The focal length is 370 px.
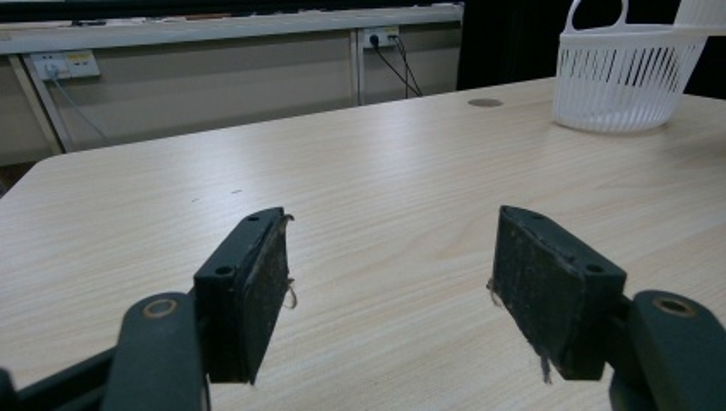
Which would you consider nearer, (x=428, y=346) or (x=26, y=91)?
(x=428, y=346)

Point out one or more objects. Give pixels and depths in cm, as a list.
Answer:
- white basket (625, 81): 35.7 cm

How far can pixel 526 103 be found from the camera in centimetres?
52.9

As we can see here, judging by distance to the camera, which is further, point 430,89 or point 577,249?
point 430,89

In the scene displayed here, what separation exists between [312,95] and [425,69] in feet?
1.901

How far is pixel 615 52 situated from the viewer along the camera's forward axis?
35.1 centimetres

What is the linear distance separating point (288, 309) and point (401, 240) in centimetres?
8.6

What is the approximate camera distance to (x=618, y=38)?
343mm

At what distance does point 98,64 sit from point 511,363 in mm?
1564

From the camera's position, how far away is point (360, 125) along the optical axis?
1.504ft

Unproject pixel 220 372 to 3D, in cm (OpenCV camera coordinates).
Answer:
(-2.8, 3.3, 7.3)

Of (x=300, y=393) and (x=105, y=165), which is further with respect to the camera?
(x=105, y=165)

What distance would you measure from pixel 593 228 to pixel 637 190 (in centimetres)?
8.0

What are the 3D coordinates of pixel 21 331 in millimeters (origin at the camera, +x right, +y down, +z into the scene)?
(-166, 61, 180)

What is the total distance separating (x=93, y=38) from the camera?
1.212 metres

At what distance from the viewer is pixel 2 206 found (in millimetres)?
301

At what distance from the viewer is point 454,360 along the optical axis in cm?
15.7

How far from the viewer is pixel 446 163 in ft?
1.134
